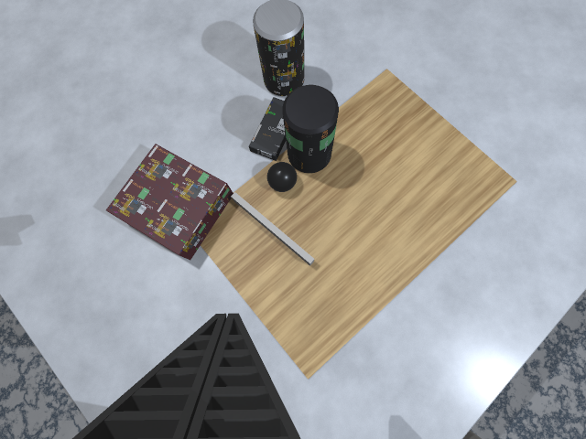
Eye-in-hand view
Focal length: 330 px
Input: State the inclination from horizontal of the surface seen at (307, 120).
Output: 0°
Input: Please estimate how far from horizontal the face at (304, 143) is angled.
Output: 90°
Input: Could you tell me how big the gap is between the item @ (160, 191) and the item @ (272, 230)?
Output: 0.7 centimetres
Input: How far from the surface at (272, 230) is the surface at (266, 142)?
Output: 13.6 centimetres
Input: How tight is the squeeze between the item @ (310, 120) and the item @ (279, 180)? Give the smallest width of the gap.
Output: 0.6 centimetres
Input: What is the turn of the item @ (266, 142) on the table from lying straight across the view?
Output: 67°
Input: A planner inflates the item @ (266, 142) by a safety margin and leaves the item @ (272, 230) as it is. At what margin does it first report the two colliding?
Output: 7.4 centimetres
